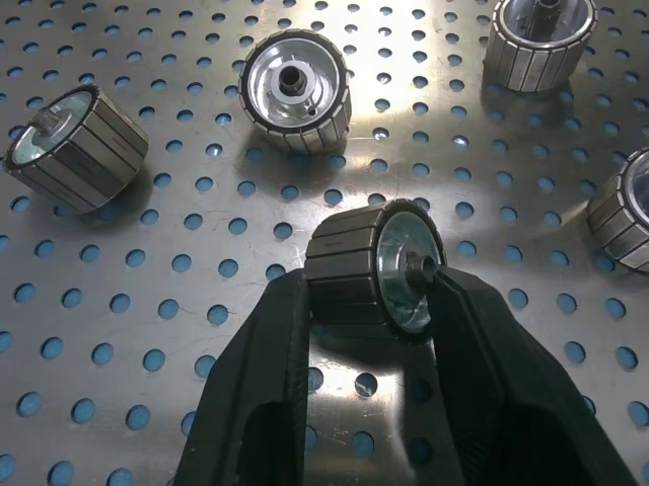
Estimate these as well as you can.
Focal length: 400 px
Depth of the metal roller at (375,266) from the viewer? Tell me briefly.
The range from the camera to the metal roller at (375,266) is 9.7 cm.
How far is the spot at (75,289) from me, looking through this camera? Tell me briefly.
The spot at (75,289) is at a depth of 12.1 cm.
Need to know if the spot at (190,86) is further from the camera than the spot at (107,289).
yep
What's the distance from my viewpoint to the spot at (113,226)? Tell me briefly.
The spot at (113,226) lies at roughly 13.0 cm from the camera.
